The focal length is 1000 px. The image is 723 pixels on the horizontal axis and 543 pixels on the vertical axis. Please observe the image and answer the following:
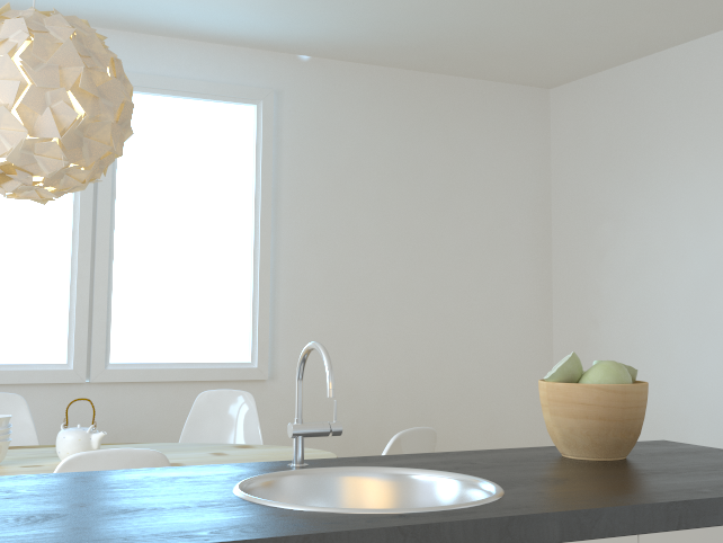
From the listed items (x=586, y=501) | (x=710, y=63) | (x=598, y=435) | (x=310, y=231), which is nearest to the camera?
(x=586, y=501)

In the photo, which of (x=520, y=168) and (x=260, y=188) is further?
(x=520, y=168)

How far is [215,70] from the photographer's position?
17.5 ft

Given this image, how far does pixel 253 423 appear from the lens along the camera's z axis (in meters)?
4.44

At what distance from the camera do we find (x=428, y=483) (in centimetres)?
167

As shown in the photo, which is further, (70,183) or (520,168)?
(520,168)

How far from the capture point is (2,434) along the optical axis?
3270 millimetres

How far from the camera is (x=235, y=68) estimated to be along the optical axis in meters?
5.39

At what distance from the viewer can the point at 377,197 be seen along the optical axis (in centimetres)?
574

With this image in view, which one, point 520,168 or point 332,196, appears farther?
point 520,168

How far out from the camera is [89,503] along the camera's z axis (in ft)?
4.52

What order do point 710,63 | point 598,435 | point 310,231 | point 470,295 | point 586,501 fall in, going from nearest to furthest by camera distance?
point 586,501
point 598,435
point 710,63
point 310,231
point 470,295

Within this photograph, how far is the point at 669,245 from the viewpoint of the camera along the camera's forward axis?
533cm

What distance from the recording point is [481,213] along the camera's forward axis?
6.04 m

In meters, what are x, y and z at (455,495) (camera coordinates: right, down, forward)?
(0.15, 0.36, 1.63)

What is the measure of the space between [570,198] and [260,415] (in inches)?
90.8

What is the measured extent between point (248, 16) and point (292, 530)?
4000 millimetres

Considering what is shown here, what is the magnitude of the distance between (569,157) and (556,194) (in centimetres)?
25

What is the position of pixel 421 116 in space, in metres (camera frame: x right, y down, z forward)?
(0.36, -0.92, 5.89)

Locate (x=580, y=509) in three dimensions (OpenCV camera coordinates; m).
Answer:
(0.29, 0.32, 1.36)

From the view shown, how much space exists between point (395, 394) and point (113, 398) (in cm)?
160

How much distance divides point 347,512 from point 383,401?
4.40 m

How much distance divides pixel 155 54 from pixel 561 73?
2.39 metres
